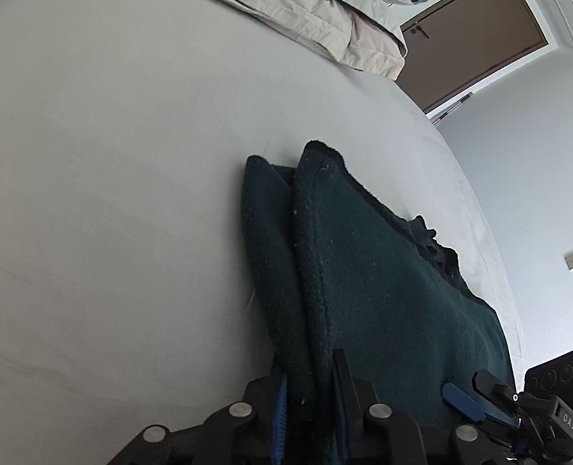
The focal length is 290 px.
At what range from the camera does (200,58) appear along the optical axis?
0.23 m

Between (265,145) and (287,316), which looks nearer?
(287,316)

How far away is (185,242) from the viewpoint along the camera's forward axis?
13.6 cm

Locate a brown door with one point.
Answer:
(471,36)

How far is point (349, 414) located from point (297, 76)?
383 millimetres

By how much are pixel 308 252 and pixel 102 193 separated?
10.9 cm

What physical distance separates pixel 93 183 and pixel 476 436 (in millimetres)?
181

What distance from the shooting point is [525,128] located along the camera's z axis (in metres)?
1.55

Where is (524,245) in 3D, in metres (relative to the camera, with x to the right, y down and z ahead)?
(1.419, 0.013, 1.287)

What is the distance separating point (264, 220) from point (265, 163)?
0.165ft

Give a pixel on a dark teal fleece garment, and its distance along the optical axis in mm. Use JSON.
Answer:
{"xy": [382, 293], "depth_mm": 183}

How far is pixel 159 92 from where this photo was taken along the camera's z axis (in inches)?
6.95

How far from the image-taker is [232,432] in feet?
0.20

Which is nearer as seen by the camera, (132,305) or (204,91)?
(132,305)

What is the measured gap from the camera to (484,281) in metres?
0.52

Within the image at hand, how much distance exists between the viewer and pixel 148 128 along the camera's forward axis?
6.13 inches

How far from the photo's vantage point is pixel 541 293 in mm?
1085

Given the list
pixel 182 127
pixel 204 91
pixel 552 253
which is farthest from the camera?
pixel 552 253

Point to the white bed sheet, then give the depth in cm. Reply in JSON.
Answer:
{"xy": [97, 214], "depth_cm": 11.3}

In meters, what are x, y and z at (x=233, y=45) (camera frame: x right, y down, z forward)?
(-0.066, -0.227, 0.287)
